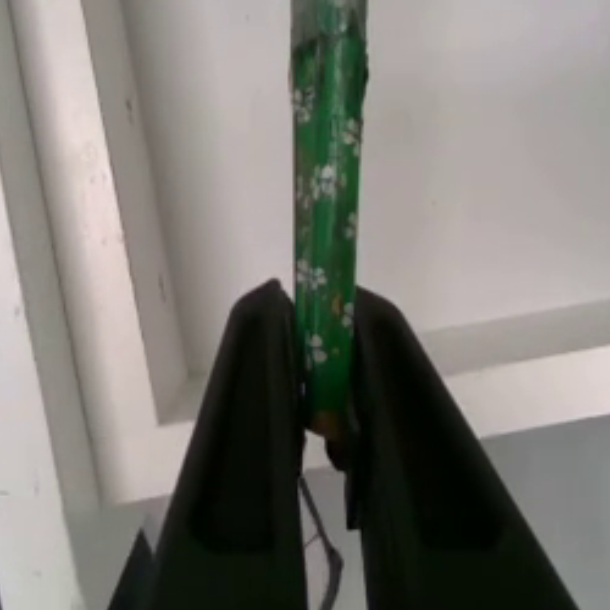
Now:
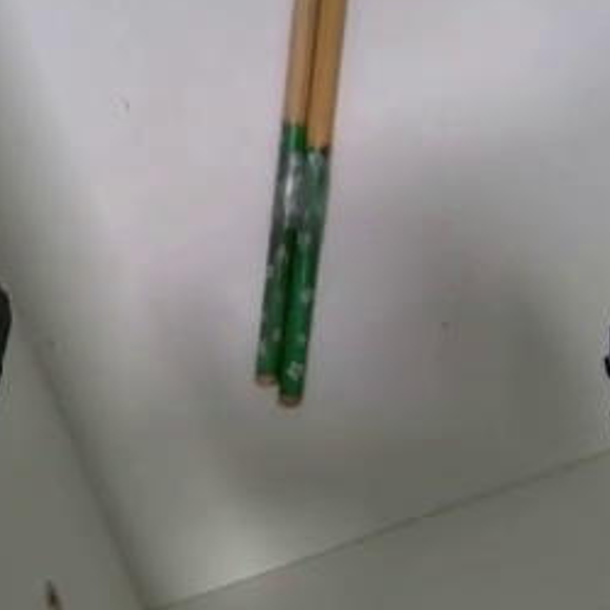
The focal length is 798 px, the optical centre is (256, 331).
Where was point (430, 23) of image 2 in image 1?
[459, 1]
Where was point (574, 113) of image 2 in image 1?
[543, 76]
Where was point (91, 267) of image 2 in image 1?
[203, 121]
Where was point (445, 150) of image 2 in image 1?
[455, 84]
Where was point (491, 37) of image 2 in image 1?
[497, 17]
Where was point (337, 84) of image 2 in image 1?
[393, 26]
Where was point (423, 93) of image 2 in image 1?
[447, 45]
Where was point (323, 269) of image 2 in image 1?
[361, 149]
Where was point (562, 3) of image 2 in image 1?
[545, 4]
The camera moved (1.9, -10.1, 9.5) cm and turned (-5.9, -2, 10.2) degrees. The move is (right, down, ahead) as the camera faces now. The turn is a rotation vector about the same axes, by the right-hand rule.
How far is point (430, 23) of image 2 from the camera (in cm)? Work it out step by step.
Same point in image 1: (459, 1)
Lens distortion: small
With the camera's turn undone = (459, 1) rotated by (5.9, 2, -10.2) degrees = (427, -139)
Shift in y = -139 − 23 = -162 px
Pixels from centre = -139 − 331 = -470 px
Depth = (focal length × move down − pixels from centre × move ahead) / shift = (798 × (-10.1) − (-470) × 9.5) / (-162) = (-8059.8 − (-4465)) / (-162) = -3594.8 / (-162) = 22.2 cm
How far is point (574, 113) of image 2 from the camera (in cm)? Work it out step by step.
Same point in image 1: (543, 76)
Lens distortion: small
With the camera's turn undone = (543, 76) rotated by (5.9, 2, -10.2) degrees = (528, -75)
Shift in y = -75 − 113 = -188 px
Pixels from centre = -75 − 331 = -406 px
Depth = (focal length × move down − pixels from centre × move ahead) / shift = (798 × (-10.1) − (-406) × 9.5) / (-188) = (-8059.8 − (-3857)) / (-188) = -4202.8 / (-188) = 22.4 cm
